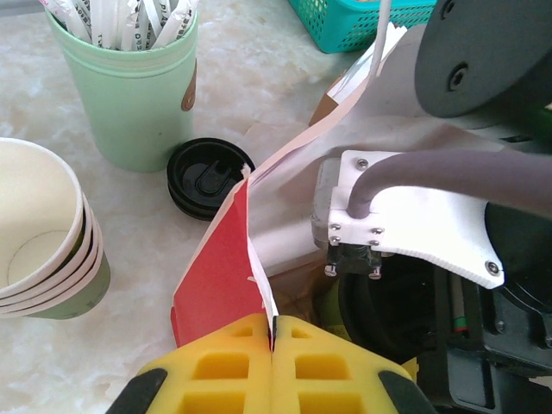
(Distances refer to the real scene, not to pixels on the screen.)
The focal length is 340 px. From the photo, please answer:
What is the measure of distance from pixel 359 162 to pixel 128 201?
0.889ft

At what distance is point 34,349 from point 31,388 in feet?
0.094

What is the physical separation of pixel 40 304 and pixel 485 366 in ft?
0.740

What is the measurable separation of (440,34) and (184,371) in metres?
0.104

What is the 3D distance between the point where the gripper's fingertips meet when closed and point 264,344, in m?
0.020

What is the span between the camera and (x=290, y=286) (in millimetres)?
301

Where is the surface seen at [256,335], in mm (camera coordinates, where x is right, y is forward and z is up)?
(-3, 79, -29)

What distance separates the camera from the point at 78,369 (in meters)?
0.276

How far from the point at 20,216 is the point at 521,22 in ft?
0.930

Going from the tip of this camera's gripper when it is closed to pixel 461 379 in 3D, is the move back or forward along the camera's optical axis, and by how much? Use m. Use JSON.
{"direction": "forward", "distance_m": 0.036}

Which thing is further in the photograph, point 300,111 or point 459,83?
point 300,111

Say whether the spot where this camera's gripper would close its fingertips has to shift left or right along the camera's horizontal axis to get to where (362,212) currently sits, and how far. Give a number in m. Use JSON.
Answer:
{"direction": "right", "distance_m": 0.032}

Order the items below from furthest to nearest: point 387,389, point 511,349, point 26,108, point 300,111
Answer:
point 300,111 > point 26,108 > point 511,349 > point 387,389

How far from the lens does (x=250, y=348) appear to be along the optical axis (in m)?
0.073

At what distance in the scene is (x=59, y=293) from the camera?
0.196 metres

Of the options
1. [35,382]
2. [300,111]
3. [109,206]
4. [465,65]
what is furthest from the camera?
[300,111]

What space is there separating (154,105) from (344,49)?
345 mm

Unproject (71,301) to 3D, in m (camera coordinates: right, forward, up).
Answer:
(-0.130, 0.220, -0.060)

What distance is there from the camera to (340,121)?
142 mm

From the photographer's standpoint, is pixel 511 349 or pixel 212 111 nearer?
pixel 511 349

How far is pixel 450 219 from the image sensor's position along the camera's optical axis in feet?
0.442

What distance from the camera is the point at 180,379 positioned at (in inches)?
2.42

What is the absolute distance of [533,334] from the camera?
13.2 centimetres

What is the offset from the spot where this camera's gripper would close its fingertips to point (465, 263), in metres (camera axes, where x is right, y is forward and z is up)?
(0.072, 0.032, 0.014)

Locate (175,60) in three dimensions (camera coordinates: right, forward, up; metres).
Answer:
(-0.072, 0.257, 0.113)

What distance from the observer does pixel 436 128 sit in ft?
0.449

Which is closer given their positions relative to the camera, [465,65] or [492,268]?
[465,65]
